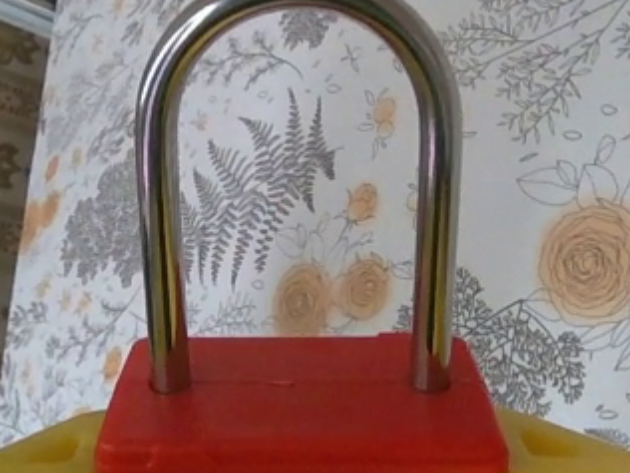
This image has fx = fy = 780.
The image puts pixel [46, 256] at a depth of 0.607 m.
In the real scene, pixel [200, 142] and pixel [46, 256] are separated by 0.207 m, point to point.
Looking through the camera, pixel [519, 416] is about 0.092 m away.
Straight-line distance, pixel [94, 362] to pixel [296, 198]: 0.204 m.
Comparing how far pixel [296, 198] and pixel [94, 362] are from the camera, the farther is pixel [94, 362].
The distance between the lens and pixel [272, 66] is 0.437 m.
Measured from the camera, pixel [232, 104] is 0.458 m away.
